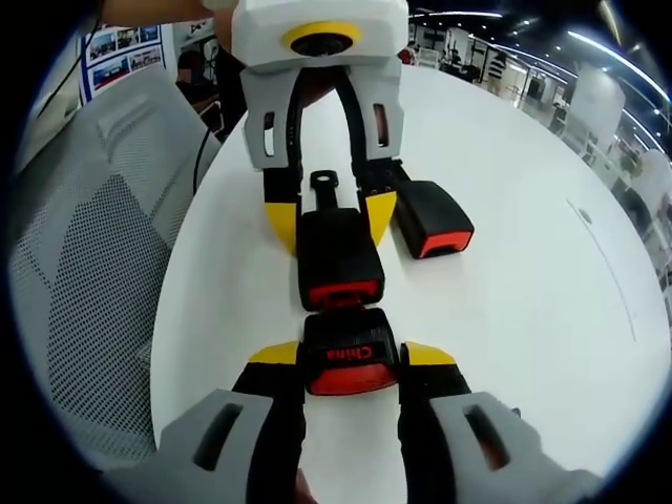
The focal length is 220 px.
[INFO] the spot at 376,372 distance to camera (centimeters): 10.1
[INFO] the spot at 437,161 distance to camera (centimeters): 25.6
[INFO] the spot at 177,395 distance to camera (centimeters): 9.6
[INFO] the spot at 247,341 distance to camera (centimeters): 12.8
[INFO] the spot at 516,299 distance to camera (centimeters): 14.8
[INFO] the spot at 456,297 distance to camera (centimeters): 15.1
